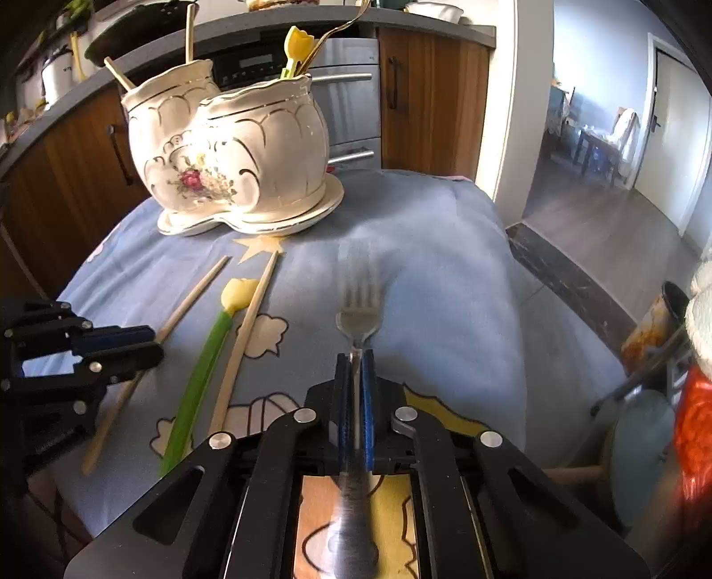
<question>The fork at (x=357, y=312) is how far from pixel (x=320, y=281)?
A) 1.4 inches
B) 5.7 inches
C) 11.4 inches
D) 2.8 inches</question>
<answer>A)</answer>
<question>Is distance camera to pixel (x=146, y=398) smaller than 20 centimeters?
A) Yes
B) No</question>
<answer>A)</answer>
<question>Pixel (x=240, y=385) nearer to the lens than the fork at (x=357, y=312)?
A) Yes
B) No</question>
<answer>A)</answer>
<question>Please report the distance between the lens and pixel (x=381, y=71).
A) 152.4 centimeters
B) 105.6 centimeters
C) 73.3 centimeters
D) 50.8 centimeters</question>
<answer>D)</answer>
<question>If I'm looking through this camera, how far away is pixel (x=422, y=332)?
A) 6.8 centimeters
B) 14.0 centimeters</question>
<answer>B)</answer>
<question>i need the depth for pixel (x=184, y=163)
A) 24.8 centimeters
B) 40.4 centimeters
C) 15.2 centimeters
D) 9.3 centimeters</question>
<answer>C)</answer>
